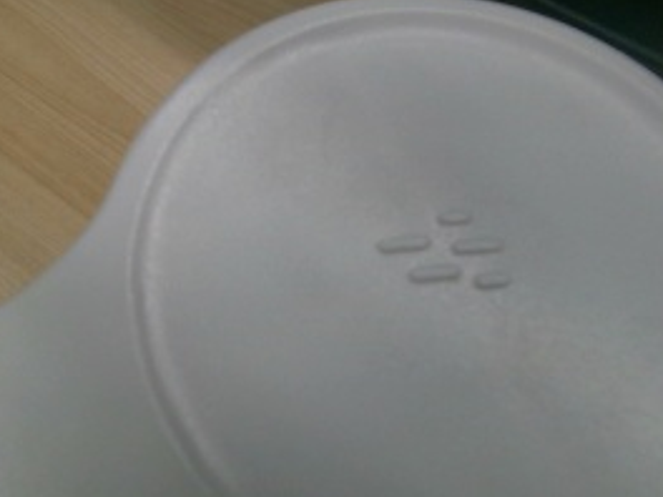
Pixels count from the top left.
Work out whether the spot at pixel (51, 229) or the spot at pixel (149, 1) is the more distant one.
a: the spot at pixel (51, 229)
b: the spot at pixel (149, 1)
b
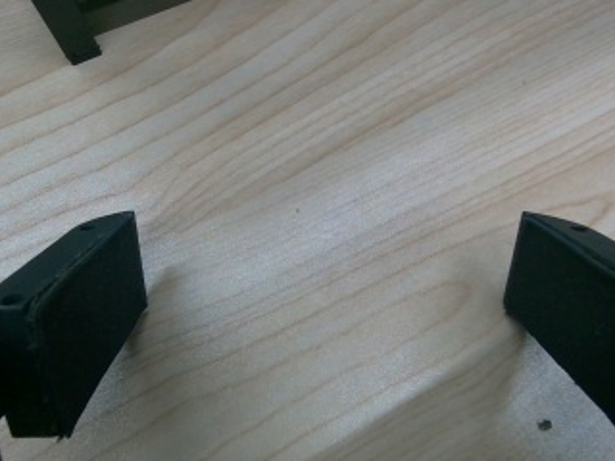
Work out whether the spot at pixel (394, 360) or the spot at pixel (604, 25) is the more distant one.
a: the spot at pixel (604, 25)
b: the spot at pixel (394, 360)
a
